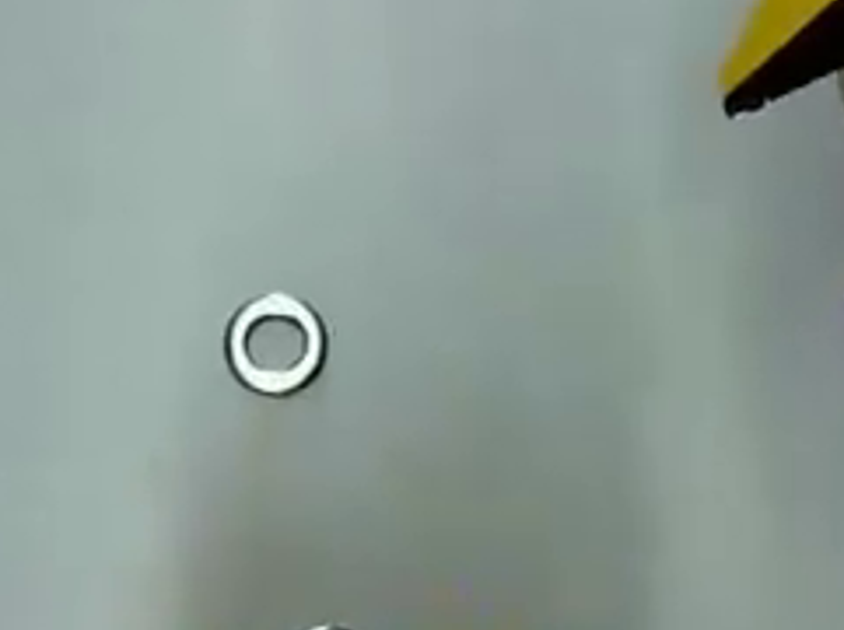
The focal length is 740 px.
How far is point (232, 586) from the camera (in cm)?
13.3
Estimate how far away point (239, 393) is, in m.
0.14
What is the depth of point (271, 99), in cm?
16.2
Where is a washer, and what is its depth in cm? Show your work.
Position in the image: (281, 309)
Opposite edges: (239, 309), (309, 379)
Apparent size = √((309 - 239)² + (379 - 309)²) = 99 px
Physical size ≈ 2.0 cm
Depth = focal length · physical size / apparent size = 740 · 2.0 / 99 = 14.9 cm
